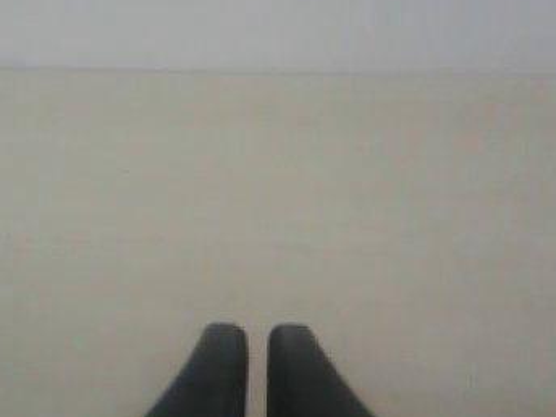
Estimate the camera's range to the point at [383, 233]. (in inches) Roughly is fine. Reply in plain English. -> The depth of the point at [383, 233] is 19in.
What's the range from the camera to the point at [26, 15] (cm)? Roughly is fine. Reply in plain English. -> The point at [26, 15] is at a depth of 69cm.
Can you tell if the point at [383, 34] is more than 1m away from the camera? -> nope
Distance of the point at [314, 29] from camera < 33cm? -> nope
